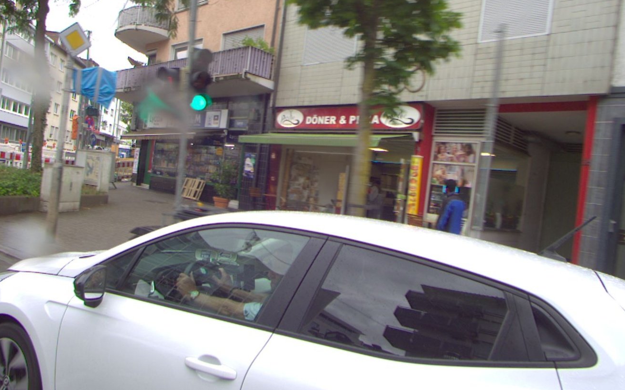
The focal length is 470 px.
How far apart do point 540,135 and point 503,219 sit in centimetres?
278

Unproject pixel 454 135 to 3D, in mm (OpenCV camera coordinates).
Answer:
(3567, -1453, 12310)

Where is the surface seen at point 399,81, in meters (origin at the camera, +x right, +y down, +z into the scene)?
(0.89, -1.13, 4.95)

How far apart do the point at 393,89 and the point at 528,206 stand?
10270 millimetres

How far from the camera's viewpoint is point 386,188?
19140 mm

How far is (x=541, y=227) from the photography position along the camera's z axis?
1498cm

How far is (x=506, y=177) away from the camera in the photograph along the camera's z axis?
1546 centimetres

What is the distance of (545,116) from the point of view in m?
11.2

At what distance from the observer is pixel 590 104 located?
10.1 m

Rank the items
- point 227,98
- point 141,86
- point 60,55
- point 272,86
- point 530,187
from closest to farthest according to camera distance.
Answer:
point 530,187 → point 272,86 → point 227,98 → point 141,86 → point 60,55

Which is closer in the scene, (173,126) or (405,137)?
(405,137)

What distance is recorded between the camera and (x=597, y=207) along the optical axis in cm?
968

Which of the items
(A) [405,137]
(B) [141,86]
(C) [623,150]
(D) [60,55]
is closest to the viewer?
(C) [623,150]

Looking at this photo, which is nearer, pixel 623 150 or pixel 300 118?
pixel 623 150

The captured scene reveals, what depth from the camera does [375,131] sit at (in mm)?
5015

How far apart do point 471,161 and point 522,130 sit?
7.07 ft

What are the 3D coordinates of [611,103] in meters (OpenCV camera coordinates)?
(5.75, -1.71, 9.65)

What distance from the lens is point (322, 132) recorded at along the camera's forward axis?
14.1m

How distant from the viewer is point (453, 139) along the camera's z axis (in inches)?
487

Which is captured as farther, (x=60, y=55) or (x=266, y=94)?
(x=60, y=55)

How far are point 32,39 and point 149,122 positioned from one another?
7358mm

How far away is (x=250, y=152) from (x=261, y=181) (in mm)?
1185

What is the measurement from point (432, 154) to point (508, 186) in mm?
4307
